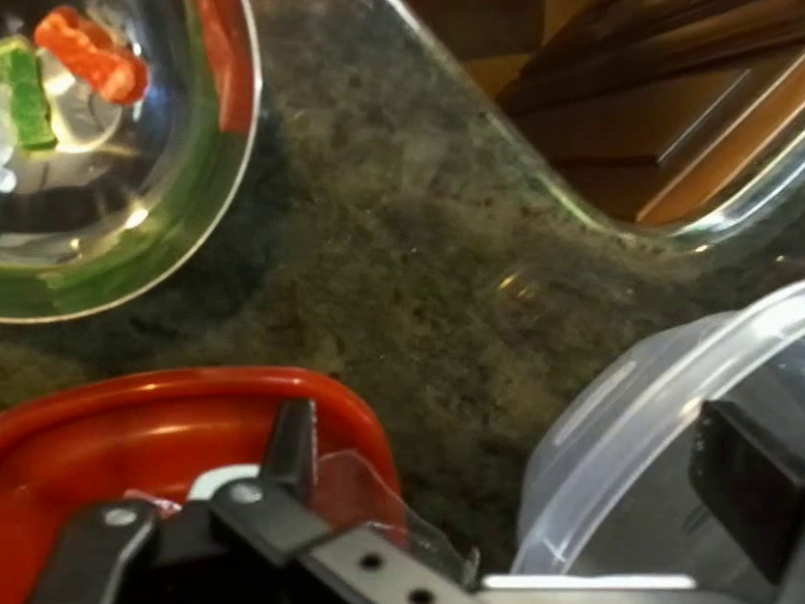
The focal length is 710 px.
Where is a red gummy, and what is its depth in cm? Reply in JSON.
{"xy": [94, 57], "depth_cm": 21.4}
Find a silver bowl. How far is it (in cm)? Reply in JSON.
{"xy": [5, 208], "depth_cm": 19.1}
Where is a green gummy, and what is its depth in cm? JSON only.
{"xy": [26, 94], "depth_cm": 21.3}
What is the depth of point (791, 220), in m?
0.27
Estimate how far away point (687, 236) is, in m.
0.27
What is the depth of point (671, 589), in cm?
9.7
